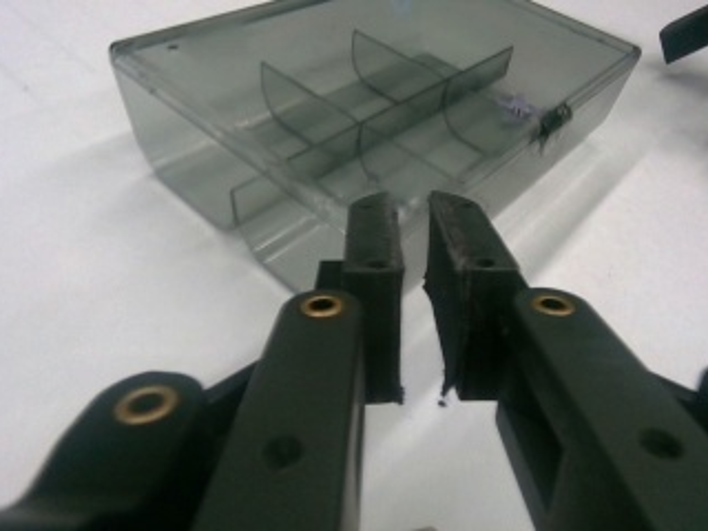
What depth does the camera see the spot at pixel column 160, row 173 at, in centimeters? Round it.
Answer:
20
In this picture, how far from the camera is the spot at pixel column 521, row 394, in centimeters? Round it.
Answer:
7
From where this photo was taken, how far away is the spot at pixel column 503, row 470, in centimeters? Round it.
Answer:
13
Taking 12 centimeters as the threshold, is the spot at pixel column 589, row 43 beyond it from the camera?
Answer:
Yes
